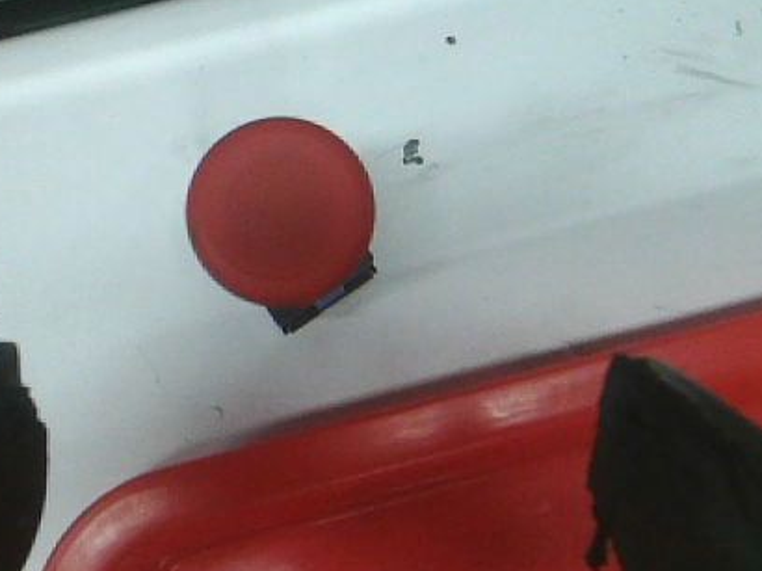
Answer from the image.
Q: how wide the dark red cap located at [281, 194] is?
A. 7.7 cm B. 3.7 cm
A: B
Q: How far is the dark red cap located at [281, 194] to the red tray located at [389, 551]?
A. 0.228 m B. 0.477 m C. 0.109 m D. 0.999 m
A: C
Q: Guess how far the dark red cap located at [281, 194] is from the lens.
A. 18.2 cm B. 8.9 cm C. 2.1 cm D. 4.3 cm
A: A
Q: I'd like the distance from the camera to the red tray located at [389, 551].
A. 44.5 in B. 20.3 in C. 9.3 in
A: C
